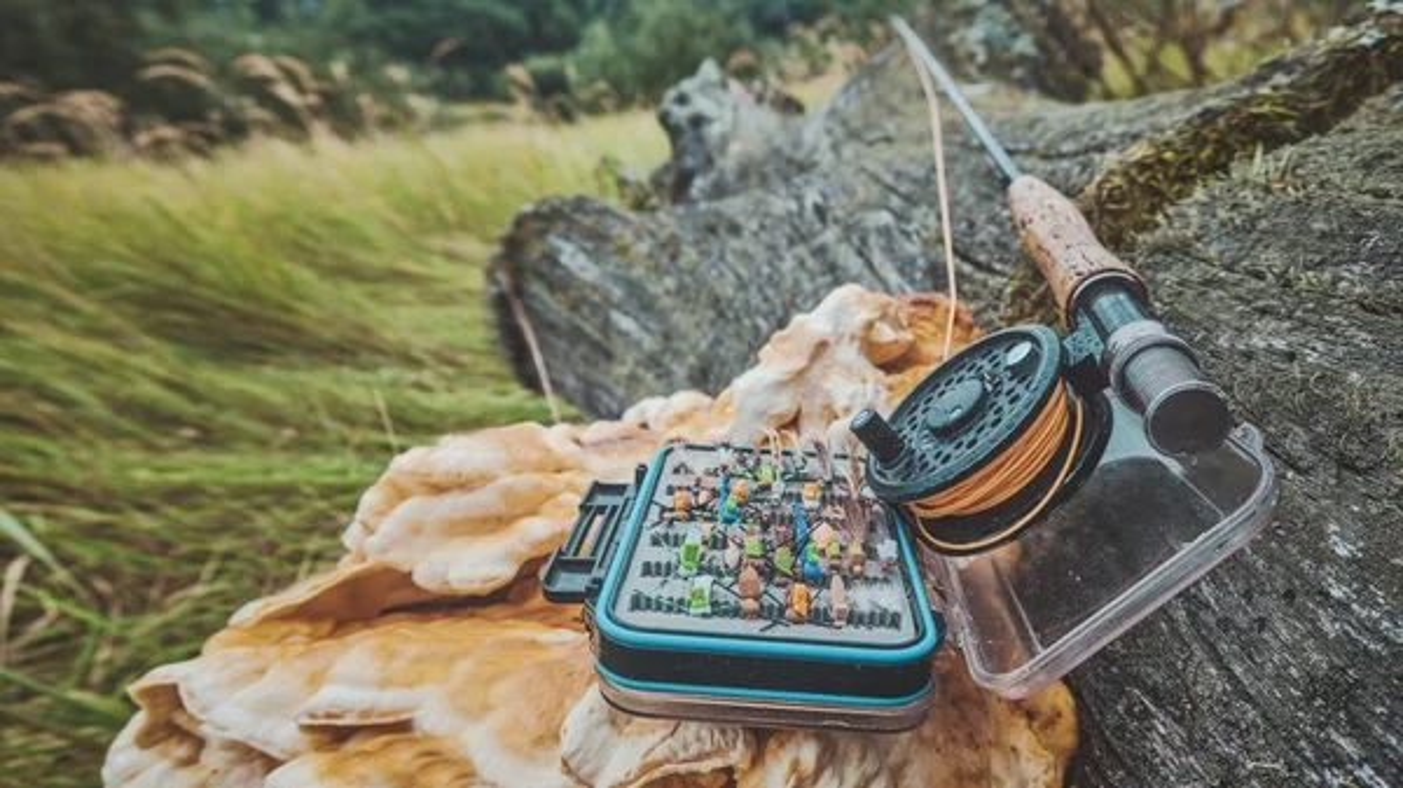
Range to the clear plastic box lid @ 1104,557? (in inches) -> approximately 10 inches
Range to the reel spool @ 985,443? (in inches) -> approximately 10 inches
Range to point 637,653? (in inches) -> approximately 9 inches
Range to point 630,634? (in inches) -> approximately 9 inches
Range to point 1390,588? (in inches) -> approximately 9 inches
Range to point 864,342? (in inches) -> approximately 14 inches
